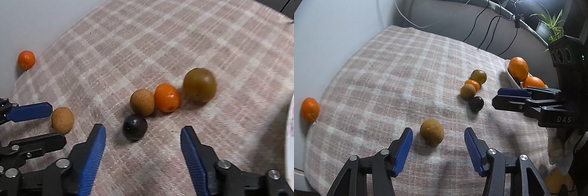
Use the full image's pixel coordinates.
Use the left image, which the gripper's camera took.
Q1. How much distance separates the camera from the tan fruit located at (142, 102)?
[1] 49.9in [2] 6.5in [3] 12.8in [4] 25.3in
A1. 2

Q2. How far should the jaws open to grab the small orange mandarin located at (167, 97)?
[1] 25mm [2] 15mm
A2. 1

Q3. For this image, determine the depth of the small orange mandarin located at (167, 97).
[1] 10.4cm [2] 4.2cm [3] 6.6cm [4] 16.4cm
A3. 4

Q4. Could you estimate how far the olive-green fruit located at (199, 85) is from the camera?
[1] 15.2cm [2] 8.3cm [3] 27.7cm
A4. 1

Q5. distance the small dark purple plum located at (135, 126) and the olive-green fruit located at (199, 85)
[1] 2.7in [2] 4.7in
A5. 1

